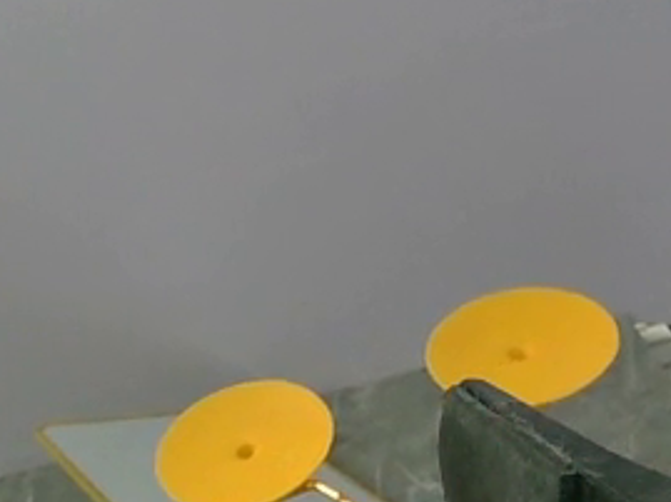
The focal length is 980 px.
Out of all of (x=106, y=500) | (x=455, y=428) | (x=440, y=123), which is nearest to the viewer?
(x=455, y=428)

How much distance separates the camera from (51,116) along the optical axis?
2.403ft

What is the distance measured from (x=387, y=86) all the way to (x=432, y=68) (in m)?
0.04

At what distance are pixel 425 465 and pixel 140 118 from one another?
0.36 m

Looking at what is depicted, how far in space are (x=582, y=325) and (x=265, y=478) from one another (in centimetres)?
14.3

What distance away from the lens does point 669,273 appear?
0.86 m

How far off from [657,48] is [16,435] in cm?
63.3

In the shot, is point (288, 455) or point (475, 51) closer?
point (288, 455)

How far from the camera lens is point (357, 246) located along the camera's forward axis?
0.82m

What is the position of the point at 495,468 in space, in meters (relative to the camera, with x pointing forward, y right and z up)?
(0.126, 0.019, -0.027)

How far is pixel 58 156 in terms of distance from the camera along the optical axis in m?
0.75

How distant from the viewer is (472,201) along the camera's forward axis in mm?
810

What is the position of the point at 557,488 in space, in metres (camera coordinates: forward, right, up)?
(0.106, 0.023, -0.025)

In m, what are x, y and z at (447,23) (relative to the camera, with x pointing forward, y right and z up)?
(0.729, 0.078, 0.163)

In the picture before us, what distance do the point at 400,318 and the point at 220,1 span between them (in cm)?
31.9

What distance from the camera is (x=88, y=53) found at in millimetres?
711

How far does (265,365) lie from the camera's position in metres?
0.88

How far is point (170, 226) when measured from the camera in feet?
2.61

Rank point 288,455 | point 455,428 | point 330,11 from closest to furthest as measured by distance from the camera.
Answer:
point 455,428 < point 288,455 < point 330,11

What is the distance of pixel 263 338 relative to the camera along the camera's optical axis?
86.3cm

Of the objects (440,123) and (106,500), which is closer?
(106,500)

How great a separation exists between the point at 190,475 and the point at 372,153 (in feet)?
1.41
